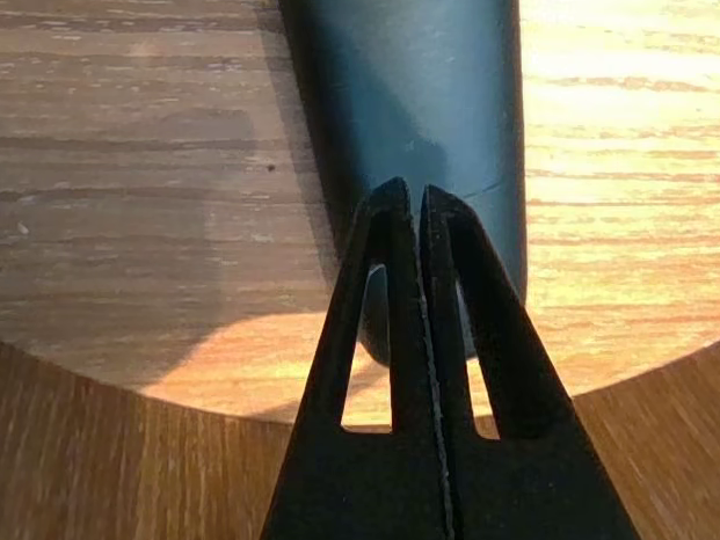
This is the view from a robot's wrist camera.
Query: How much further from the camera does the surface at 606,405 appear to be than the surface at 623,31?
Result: The front-to-back separation from the surface at 623,31 back to the surface at 606,405 is 0.064 metres.
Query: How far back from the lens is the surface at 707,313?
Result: The estimated depth of the surface at 707,313 from the camera is 0.234 metres.
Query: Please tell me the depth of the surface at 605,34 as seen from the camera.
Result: The camera is separated from the surface at 605,34 by 0.173 metres.
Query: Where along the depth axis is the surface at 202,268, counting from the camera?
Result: The camera depth at the surface at 202,268 is 0.189 metres.
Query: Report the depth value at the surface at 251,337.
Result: The image puts the surface at 251,337 at a depth of 0.205 metres.
